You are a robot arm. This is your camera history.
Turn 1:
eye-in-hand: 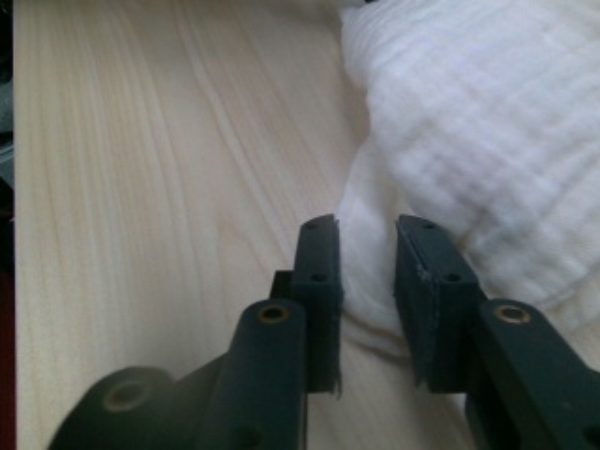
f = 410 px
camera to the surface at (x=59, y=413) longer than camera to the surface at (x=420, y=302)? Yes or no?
yes

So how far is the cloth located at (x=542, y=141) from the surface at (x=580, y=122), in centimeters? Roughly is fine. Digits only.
1

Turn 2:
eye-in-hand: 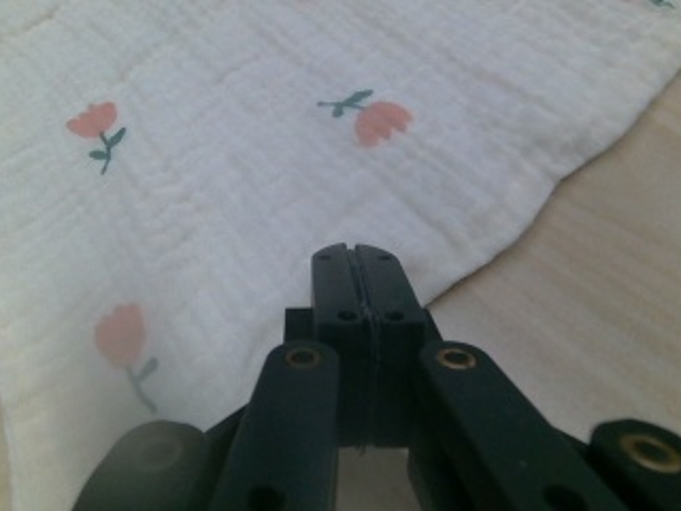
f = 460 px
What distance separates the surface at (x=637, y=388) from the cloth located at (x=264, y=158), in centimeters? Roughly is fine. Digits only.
11

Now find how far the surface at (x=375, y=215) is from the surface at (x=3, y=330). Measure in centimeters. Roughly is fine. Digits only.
11

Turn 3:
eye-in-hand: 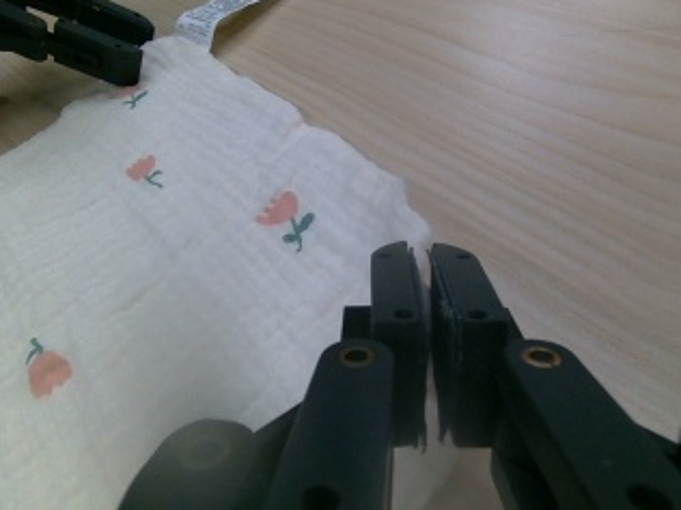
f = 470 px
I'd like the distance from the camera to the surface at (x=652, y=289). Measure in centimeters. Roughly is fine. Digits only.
12

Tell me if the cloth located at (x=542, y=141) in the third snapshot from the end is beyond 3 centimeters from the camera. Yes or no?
yes

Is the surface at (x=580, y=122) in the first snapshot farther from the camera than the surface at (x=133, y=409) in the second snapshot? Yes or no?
no

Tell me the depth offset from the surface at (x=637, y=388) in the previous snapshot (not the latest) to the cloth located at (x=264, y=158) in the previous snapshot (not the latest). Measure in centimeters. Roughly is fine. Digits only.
4

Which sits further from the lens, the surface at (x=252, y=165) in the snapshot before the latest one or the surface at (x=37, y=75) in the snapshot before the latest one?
surface at (x=37, y=75) in the snapshot before the latest one

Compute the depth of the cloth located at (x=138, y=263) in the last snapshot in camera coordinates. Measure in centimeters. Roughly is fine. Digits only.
19

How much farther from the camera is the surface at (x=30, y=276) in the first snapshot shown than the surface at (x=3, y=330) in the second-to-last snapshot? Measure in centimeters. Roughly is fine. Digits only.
2

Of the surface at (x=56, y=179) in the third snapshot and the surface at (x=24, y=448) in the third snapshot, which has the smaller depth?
surface at (x=24, y=448) in the third snapshot

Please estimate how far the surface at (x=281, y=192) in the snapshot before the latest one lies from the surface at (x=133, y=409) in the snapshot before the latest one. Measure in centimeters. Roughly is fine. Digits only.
7

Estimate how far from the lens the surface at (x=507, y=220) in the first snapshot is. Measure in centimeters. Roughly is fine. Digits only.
8

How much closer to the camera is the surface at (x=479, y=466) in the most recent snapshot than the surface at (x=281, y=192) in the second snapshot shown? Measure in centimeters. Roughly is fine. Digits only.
3

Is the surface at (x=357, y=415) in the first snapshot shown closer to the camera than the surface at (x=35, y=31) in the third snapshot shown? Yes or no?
yes

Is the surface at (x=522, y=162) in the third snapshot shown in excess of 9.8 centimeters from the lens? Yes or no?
yes

